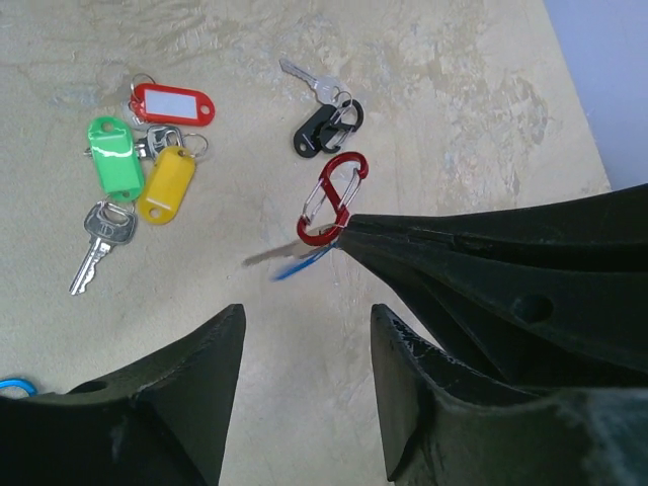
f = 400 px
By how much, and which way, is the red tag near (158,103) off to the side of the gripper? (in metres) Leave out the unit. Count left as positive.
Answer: +0.093
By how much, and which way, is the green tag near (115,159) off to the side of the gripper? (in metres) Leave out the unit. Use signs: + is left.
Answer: +0.111
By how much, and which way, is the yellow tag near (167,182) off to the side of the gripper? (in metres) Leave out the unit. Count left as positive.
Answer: +0.087
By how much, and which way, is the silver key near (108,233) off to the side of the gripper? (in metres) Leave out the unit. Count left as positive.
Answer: +0.115
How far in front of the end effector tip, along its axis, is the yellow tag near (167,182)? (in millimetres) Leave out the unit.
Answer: 104
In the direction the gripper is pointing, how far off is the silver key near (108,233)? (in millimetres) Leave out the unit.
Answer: 73
